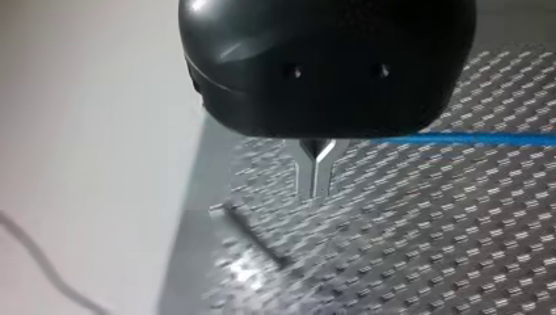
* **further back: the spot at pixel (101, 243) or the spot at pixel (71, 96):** the spot at pixel (71, 96)
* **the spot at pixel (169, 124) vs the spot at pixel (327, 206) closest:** the spot at pixel (327, 206)
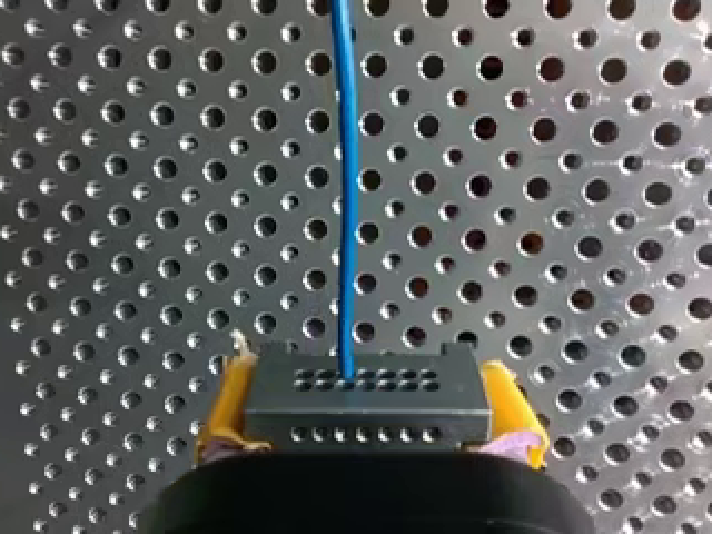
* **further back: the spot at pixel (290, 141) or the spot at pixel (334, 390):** the spot at pixel (290, 141)
